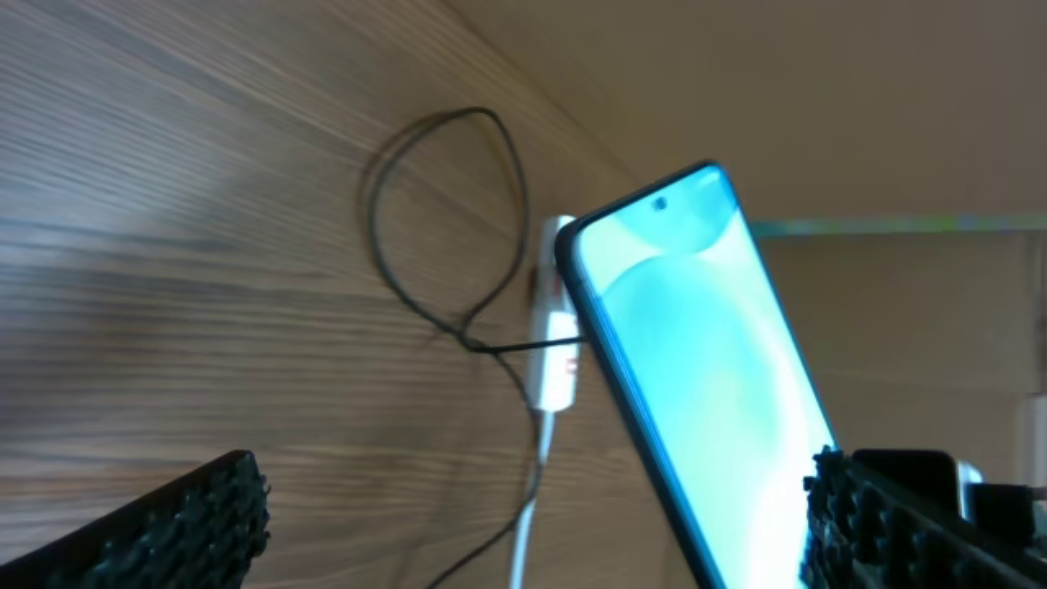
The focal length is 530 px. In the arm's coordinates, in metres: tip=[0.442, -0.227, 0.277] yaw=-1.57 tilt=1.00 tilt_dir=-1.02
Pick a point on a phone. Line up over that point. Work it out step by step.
Phone: pixel (666, 283)
Going straight down, the gripper lands at: (70, 356)
Error right in the picture ≈ 0.057 m
Error up in the picture ≈ 0.037 m
Picture right, in the arm's axes = (cos(yaw), sin(yaw)) = (cos(-1.57), sin(-1.57)) = (0.001, -1.000)
Picture up, in the arm's axes = (-sin(yaw), cos(yaw)) = (1.000, 0.001)
Move = error right × picture right + error up × picture up = 0.057 × (0.001, -1.000) + 0.037 × (1.000, 0.001) = (0.037, -0.057) m
Goal = tip + move = (0.442, -0.227) + (0.037, -0.057) = (0.479, -0.284) m
Length of the move = √(0.037² + (-0.057)²) = 0.068 m
Lined up before moving (within 0.02 m)? 0.068 ≥ 0.02, so no
